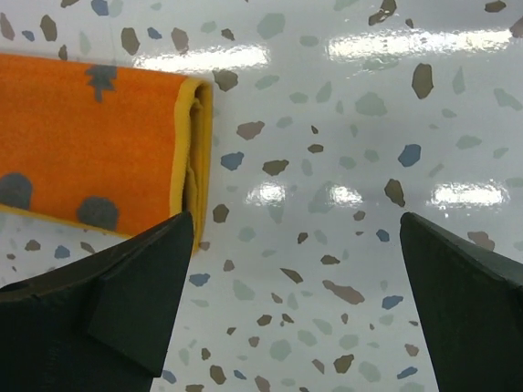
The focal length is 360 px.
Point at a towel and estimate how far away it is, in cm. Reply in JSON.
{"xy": [106, 143], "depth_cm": 25.8}
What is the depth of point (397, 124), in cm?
22.4
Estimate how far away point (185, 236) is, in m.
0.138
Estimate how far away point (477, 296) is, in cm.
8.6
